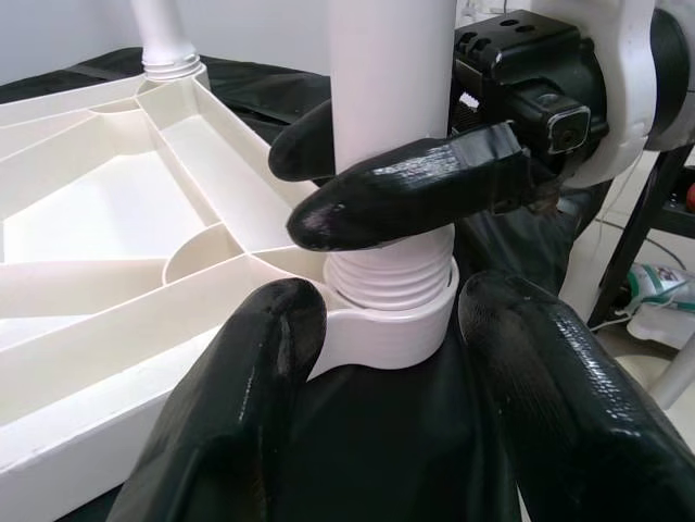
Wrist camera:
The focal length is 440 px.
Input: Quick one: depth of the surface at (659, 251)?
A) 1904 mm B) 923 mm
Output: B) 923 mm
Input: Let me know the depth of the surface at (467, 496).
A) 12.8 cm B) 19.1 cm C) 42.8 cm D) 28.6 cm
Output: A) 12.8 cm
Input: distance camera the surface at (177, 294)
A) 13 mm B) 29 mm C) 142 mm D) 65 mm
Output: C) 142 mm
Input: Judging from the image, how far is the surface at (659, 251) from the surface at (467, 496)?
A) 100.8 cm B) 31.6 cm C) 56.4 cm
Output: A) 100.8 cm
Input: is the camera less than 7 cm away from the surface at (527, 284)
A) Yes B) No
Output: B) No
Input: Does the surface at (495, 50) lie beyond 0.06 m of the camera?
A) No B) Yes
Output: B) Yes
